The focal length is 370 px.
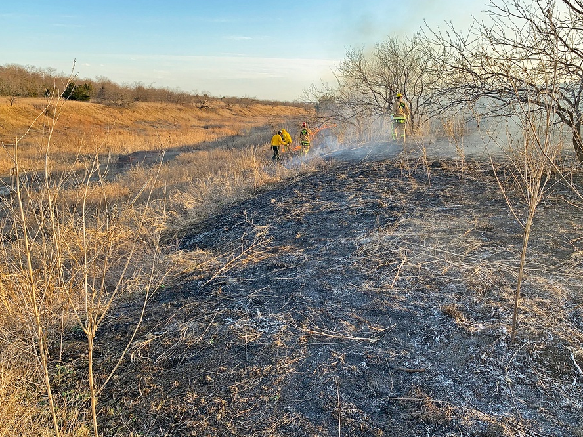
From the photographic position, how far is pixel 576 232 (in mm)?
4231

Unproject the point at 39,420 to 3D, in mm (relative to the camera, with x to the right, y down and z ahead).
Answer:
(-1731, 1395, 2602)

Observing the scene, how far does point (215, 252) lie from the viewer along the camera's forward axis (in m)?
5.60

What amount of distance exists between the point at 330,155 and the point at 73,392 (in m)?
10.6

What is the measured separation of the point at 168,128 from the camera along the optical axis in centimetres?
3492

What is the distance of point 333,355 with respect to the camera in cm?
289

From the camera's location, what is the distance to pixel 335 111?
17.2 metres

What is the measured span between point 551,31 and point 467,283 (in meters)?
3.80

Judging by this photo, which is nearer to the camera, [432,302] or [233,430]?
[233,430]

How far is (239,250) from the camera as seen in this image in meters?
5.43

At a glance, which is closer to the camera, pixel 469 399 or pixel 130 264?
pixel 469 399

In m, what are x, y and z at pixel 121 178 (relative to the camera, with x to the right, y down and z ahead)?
(-6.26, -1.46, 14.05)

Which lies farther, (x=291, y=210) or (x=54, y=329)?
(x=291, y=210)

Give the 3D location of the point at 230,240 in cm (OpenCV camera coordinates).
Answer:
(-96, 35, 595)

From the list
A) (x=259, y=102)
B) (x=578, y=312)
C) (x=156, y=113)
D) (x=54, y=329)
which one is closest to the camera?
(x=578, y=312)

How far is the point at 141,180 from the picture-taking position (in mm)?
12975

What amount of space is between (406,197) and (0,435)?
5.97m

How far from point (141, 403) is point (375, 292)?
224 cm

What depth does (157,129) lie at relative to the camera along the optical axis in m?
32.5

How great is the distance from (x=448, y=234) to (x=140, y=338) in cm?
373

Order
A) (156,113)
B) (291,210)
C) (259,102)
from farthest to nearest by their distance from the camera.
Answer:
(259,102), (156,113), (291,210)

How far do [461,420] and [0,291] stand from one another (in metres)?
4.13

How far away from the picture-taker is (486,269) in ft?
12.2
